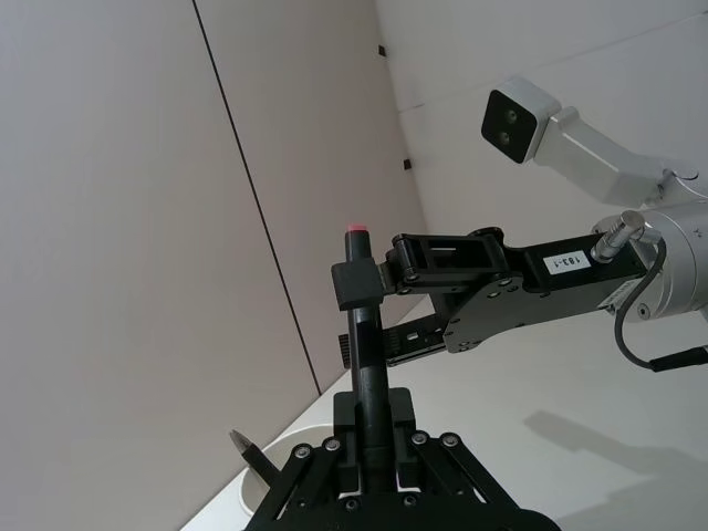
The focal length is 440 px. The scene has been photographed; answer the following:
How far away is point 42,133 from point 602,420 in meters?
0.560

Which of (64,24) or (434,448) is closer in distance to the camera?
(434,448)

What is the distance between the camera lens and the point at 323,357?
59.8 cm

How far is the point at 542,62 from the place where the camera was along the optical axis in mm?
638

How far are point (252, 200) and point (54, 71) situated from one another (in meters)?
0.221

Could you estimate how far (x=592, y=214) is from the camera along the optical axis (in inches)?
26.64

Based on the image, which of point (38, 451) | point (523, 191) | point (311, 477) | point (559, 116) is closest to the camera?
point (311, 477)

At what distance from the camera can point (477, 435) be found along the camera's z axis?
1.461 ft

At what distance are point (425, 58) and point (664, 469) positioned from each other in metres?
0.646

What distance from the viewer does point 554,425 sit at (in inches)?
16.96

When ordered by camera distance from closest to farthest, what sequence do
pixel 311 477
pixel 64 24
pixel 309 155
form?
pixel 311 477 < pixel 64 24 < pixel 309 155

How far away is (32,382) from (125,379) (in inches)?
2.79

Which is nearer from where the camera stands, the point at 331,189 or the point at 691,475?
the point at 691,475

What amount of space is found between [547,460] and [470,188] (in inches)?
19.14

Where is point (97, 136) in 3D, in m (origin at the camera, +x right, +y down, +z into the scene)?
(-0.227, -0.108, 0.380)

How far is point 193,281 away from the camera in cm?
44.7

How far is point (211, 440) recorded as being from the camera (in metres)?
0.454

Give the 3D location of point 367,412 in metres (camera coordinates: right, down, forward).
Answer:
(0.005, 0.061, 0.173)

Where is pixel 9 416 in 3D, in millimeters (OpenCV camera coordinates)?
(-257, 117, 320)

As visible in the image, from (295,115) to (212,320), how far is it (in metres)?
0.290

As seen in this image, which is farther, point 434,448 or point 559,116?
point 559,116

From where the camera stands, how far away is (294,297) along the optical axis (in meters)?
0.561

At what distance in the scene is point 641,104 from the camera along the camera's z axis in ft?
1.950
